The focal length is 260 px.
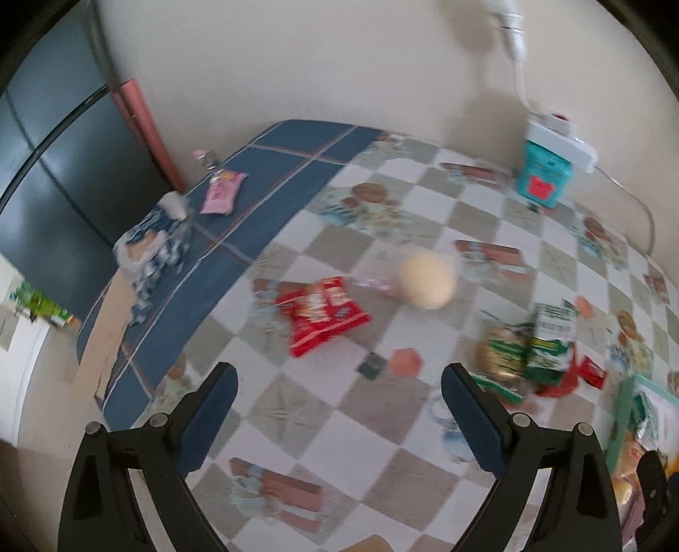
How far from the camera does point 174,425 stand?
60 millimetres

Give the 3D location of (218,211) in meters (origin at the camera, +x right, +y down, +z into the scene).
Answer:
(-0.187, -0.103, 0.369)

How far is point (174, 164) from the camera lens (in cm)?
114.8

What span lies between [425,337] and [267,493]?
212 millimetres

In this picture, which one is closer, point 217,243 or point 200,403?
point 200,403

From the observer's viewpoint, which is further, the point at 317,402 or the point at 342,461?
the point at 317,402

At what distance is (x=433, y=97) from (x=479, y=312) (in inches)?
14.54

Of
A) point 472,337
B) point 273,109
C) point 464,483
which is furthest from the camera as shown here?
point 273,109

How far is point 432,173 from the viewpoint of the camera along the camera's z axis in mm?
374

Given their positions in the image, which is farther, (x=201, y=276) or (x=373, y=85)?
(x=373, y=85)

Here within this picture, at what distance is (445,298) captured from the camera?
23.0 cm

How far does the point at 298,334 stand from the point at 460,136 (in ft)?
1.404

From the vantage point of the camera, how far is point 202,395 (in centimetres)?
7.7

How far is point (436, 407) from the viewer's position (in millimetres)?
199

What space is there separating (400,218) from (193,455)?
321 millimetres

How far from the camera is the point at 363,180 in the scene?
0.378 meters

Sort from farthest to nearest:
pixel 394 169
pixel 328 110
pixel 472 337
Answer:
pixel 328 110, pixel 394 169, pixel 472 337

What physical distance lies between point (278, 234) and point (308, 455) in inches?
10.46

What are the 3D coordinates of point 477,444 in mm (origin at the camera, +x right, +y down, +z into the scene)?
(48, 57, 68)

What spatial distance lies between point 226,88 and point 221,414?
0.828m

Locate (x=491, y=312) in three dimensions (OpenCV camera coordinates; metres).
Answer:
(0.159, 0.036, 0.240)

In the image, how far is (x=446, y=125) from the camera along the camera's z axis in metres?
0.388

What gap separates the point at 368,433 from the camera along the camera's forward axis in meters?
0.196
